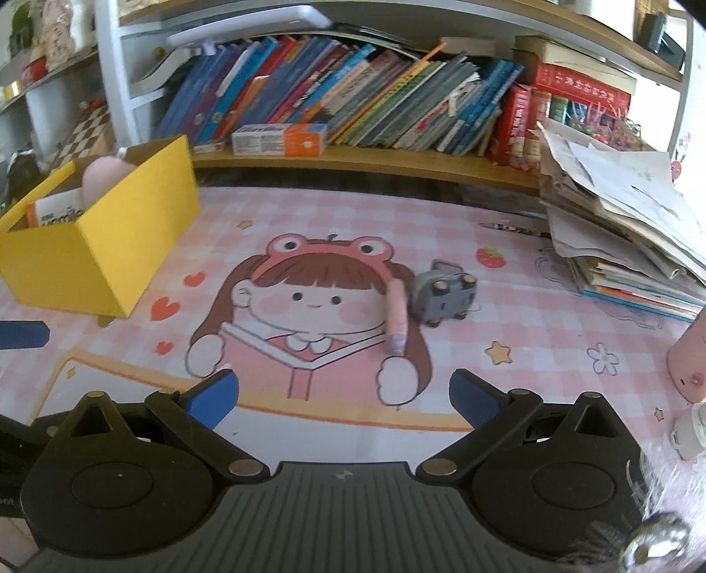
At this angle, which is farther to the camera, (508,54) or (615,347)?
(508,54)

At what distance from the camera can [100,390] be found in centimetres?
22.5

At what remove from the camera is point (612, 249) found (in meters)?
0.269

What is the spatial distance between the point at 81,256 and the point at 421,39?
62.9 cm

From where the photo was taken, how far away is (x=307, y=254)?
0.359 meters

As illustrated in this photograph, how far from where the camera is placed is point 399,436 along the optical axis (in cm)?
21.3

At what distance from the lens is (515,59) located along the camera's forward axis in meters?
0.423

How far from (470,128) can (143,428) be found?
1.801 feet

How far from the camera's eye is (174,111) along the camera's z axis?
0.487m

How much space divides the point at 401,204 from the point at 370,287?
0.576ft

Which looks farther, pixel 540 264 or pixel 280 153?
pixel 280 153

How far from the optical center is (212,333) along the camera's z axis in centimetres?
27.7

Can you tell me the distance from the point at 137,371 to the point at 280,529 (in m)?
0.266

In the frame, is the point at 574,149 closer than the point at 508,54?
Yes

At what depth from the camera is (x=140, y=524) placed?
3.5 cm

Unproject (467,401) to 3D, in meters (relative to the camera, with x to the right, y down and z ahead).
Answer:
(0.046, 0.040, 0.110)

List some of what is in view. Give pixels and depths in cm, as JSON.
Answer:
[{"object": "yellow box", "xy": [103, 255], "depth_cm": 24.0}, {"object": "small grey toy car", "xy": [445, 294], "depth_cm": 26.2}, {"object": "pink tube", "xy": [396, 315], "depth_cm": 26.4}]

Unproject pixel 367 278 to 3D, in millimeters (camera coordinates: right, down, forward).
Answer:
(25, -15, 330)
